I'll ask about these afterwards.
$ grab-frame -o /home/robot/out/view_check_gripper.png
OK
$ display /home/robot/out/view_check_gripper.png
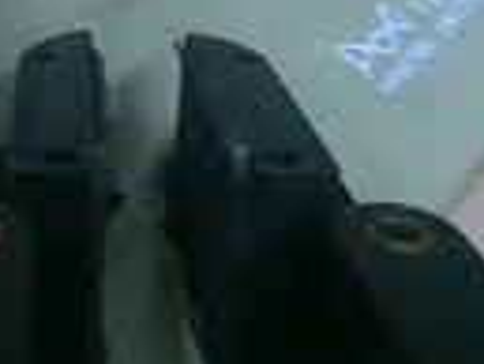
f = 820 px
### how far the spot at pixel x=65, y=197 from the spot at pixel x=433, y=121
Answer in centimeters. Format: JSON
{"estimate_cm": 5.4}

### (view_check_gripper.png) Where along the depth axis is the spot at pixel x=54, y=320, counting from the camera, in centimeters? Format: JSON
{"estimate_cm": 7.5}

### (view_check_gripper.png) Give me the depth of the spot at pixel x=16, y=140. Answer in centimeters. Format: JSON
{"estimate_cm": 7.4}

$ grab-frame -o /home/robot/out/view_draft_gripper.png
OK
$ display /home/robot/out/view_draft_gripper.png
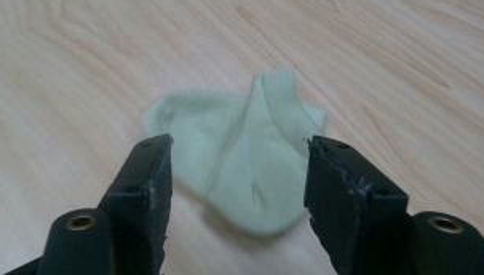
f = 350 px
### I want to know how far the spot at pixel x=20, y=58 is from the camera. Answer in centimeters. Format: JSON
{"estimate_cm": 21.6}

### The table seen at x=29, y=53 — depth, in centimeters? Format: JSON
{"estimate_cm": 21.9}

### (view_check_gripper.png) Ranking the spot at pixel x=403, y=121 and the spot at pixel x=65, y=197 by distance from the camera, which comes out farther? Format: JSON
{"estimate": "spot at pixel x=403, y=121"}

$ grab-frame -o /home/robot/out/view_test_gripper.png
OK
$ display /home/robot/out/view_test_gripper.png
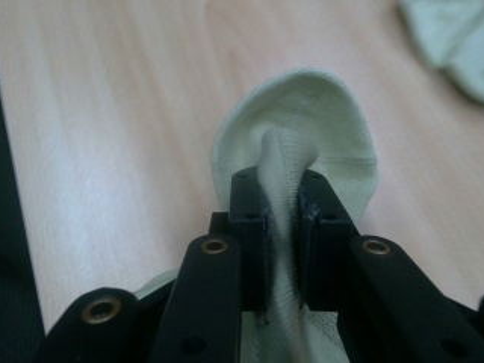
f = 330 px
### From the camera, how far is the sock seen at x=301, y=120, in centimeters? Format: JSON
{"estimate_cm": 13.5}

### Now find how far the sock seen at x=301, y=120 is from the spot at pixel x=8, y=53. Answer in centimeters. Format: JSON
{"estimate_cm": 16.4}

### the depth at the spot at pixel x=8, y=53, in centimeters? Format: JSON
{"estimate_cm": 17.8}

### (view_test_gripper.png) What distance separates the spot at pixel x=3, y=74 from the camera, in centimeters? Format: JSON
{"estimate_cm": 17.4}

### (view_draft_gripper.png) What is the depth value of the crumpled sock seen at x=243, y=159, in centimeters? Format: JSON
{"estimate_cm": 19.8}

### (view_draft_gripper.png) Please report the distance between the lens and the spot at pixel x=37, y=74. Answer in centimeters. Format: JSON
{"estimate_cm": 21.1}

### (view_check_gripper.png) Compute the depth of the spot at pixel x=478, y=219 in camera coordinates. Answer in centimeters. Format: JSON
{"estimate_cm": 11.7}

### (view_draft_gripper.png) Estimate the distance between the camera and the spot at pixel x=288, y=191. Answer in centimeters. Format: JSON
{"estimate_cm": 19.1}

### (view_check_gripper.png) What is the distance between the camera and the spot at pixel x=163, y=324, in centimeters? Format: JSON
{"estimate_cm": 9.4}

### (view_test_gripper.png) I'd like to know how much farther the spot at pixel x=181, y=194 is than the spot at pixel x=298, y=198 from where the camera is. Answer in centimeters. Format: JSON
{"estimate_cm": 7.0}

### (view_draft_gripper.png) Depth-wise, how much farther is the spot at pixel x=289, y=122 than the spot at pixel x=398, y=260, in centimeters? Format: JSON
{"estimate_cm": 13.8}

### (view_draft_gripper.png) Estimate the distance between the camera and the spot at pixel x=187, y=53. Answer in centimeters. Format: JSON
{"estimate_cm": 23.3}

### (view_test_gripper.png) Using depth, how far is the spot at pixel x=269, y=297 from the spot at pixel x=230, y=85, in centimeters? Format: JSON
{"estimate_cm": 12.9}

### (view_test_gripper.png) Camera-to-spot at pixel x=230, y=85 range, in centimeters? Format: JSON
{"estimate_cm": 18.1}

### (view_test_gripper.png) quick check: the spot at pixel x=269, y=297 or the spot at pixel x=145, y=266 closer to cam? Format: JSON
{"estimate": "spot at pixel x=269, y=297"}

